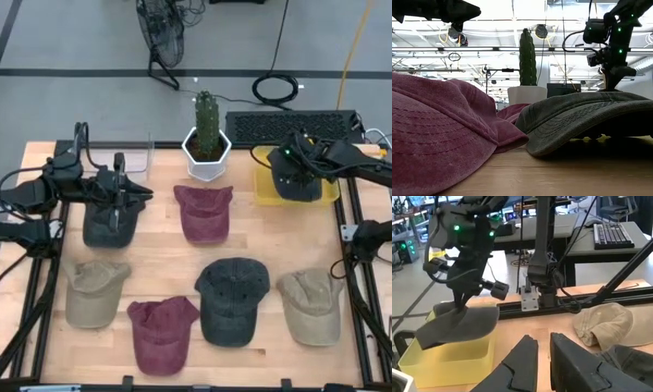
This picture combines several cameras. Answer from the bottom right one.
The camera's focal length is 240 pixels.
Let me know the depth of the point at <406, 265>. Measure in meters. That's 4.597 m.
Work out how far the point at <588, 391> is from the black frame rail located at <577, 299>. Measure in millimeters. 699 mm or so.
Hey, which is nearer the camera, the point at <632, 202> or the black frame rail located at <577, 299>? The closer one is the black frame rail located at <577, 299>.
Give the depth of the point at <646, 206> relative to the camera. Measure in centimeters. Around 372.8 cm.
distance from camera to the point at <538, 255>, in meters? It's roughly 0.647 m from the lens.
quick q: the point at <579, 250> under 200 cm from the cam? yes
